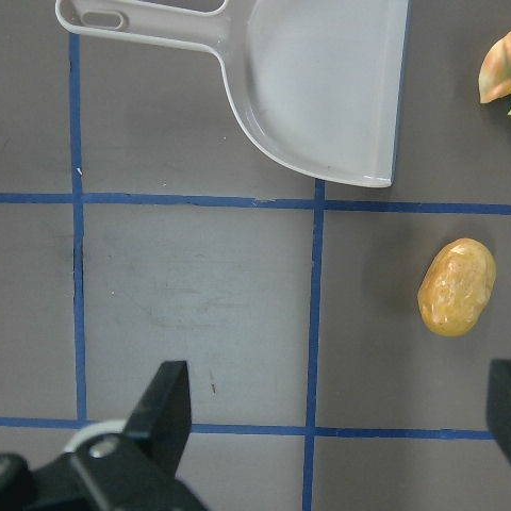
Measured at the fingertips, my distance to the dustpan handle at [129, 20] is 0.370 m.
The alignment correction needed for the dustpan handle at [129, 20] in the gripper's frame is 0.160 m left and 0.174 m up.
